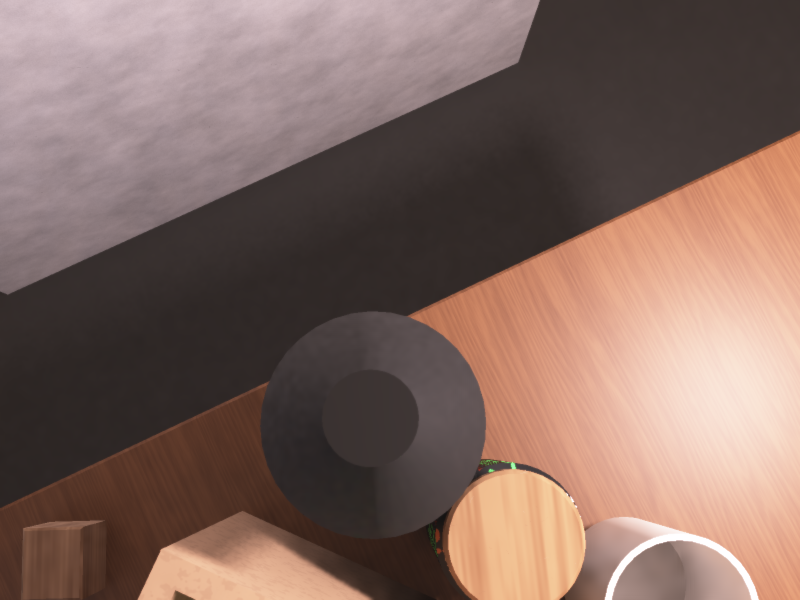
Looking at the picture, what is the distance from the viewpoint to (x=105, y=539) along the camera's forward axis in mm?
592

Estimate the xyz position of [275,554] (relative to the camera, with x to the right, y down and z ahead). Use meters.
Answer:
(-0.063, 0.129, 0.492)

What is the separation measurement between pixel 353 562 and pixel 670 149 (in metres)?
0.86

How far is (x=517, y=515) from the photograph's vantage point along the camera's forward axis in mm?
454

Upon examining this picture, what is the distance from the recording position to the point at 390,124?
127.6cm

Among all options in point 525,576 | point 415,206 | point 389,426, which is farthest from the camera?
point 415,206

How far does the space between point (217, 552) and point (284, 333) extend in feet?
2.66

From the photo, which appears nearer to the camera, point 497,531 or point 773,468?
point 497,531

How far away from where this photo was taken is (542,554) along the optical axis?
452 millimetres

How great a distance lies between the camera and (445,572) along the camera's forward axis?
0.47 metres

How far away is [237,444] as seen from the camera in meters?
0.60

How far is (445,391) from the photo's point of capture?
35.1 cm

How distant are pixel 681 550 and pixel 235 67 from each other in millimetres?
592

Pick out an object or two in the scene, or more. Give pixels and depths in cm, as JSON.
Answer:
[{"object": "block", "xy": [63, 560], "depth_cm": 54.6}, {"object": "bottle", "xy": [373, 425], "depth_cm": 30.0}]

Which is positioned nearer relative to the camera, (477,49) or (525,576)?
(525,576)

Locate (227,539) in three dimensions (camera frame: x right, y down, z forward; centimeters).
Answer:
(-8.4, 11.7, 47.2)

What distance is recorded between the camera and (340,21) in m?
0.92

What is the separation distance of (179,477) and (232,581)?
0.759 feet
